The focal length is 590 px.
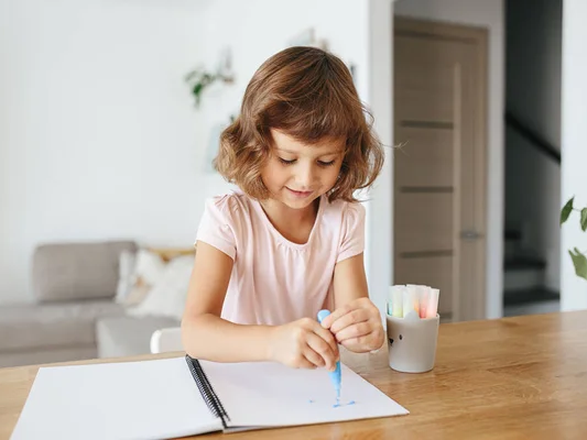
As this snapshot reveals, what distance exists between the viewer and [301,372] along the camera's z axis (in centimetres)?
91

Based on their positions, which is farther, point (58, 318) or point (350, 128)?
point (58, 318)

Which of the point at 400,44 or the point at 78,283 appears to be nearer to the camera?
the point at 400,44

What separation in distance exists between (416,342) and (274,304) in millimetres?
354

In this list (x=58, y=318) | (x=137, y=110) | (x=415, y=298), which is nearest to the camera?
(x=415, y=298)

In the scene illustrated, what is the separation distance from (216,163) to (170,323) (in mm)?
2229

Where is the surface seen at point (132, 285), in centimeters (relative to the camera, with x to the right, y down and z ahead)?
(-106, 43, 389)

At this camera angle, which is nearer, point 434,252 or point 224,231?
point 224,231

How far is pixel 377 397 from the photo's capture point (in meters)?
0.80

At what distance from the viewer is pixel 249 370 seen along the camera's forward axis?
919mm

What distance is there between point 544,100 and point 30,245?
3651 mm

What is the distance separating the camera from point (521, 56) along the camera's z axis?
3996 millimetres

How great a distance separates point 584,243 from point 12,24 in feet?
12.9

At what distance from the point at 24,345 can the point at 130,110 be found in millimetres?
1879

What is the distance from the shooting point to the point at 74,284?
13.2ft

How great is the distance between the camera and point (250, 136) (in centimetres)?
102

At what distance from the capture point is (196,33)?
4616 millimetres

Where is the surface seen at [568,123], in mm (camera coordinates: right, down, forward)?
(765, -268, 1651)

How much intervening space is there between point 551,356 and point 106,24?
4.12 m

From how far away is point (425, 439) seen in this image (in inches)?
26.3

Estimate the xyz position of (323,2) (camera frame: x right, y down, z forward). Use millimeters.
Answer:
(142, -1040, 2824)

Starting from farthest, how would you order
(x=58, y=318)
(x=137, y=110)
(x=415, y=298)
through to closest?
1. (x=137, y=110)
2. (x=58, y=318)
3. (x=415, y=298)

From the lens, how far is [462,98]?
3303 mm
